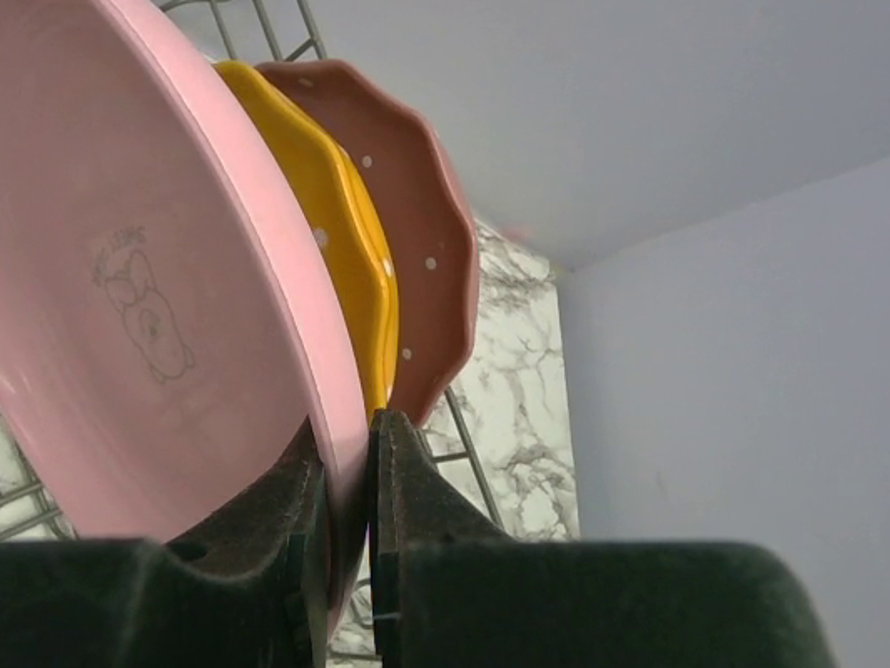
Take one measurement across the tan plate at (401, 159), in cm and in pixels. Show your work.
True size ≈ 15.0 cm
Opposite edges: (333, 60), (455, 374)
Apparent size = √((455 - 333)² + (374 - 60)²) = 337 px
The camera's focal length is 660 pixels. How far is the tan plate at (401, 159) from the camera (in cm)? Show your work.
Distance from the camera = focal length · true size / apparent size = 660 · 15.0 / 337 = 29.4 cm
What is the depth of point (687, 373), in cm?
64.9
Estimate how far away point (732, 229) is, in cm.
65.2
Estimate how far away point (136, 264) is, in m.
0.180
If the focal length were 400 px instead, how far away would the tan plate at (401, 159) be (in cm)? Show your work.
Distance from the camera = focal length · true size / apparent size = 400 · 15.0 / 337 = 17.8 cm
